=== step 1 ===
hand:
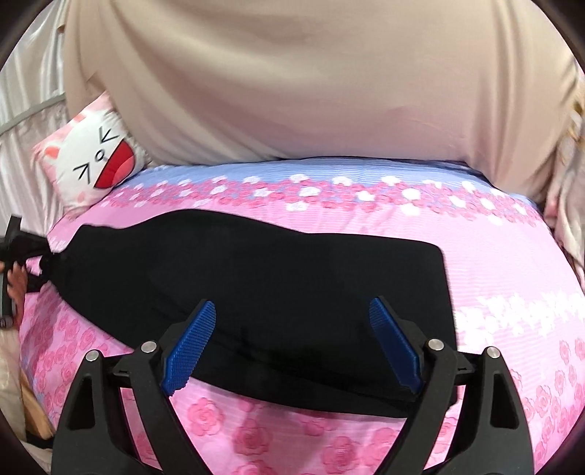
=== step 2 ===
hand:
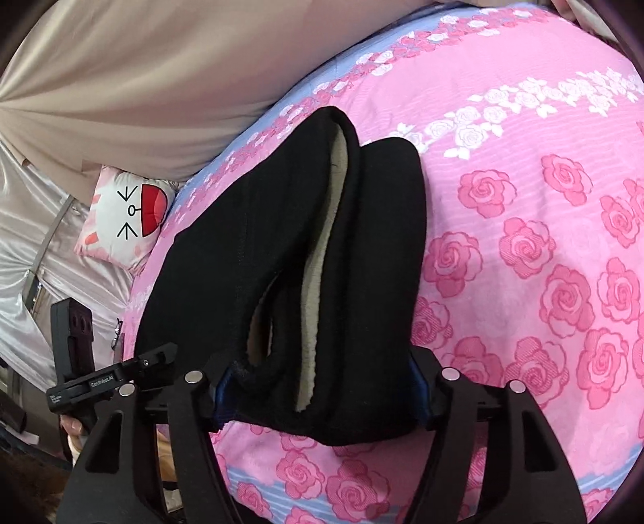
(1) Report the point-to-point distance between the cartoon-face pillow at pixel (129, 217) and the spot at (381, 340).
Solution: 91.4cm
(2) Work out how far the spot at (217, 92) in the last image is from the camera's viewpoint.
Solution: 41.9cm
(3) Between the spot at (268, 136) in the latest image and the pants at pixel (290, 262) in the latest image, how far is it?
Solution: 42.2cm
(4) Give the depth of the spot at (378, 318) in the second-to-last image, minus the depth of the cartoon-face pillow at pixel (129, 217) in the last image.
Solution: -56.2cm
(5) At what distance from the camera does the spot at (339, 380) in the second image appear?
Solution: 8.7cm
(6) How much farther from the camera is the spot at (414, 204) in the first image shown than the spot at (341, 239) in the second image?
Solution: 23.3cm
